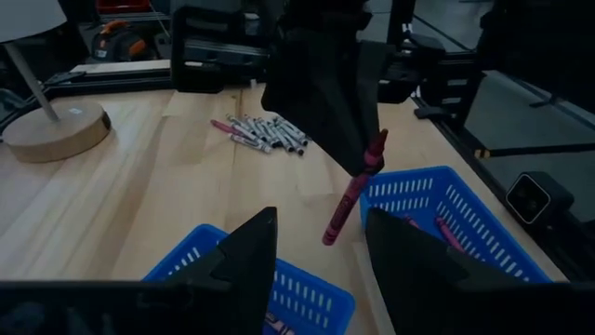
- Which half of the picture (right or left) would you mask so that the part of the central blue basket at x=424, y=194 stays visible?
= left
- A vertical line starts at the photo's centre and slides sideways. To reach a side edge without ever crossing the central blue basket at x=424, y=194, which way should it slide, right or left?
= left
